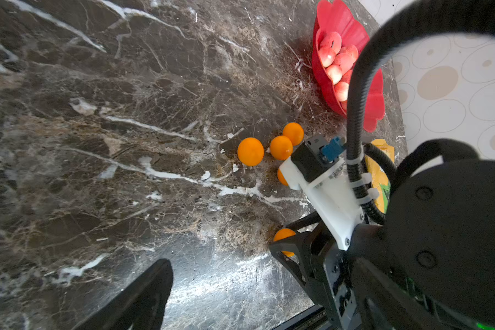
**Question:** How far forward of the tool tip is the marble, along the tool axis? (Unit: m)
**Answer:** Approx. 0.136 metres

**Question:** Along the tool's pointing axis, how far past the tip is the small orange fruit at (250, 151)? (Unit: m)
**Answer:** Approx. 0.140 metres

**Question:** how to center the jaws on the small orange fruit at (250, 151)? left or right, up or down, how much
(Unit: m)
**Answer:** 0.013 metres left and 0.001 metres up

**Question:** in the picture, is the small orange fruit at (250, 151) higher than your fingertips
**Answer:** Yes

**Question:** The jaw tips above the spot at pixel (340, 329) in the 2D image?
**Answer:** Yes

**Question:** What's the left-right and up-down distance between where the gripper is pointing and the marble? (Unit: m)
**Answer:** 0.123 metres left and 0.070 metres up

